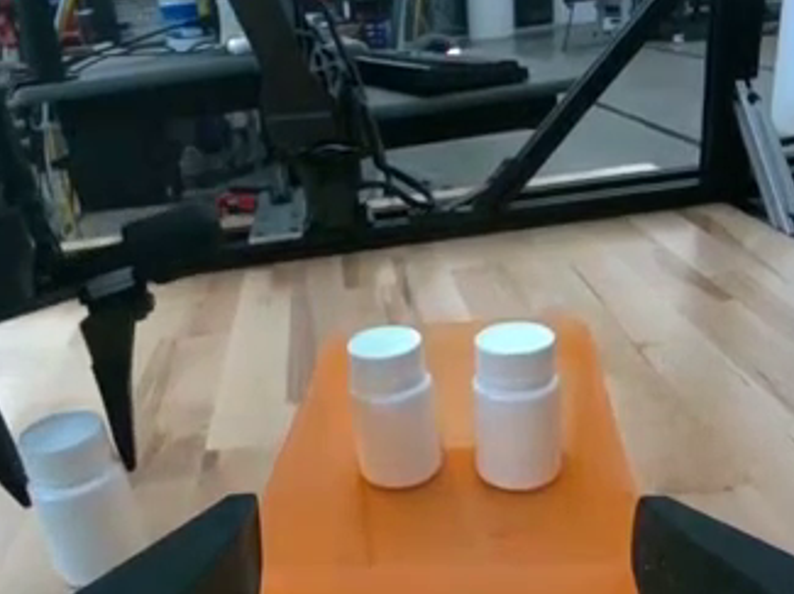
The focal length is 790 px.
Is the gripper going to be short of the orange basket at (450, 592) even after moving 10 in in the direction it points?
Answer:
no
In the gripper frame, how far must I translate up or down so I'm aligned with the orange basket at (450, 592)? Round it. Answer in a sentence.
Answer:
I'd say 3 in down.
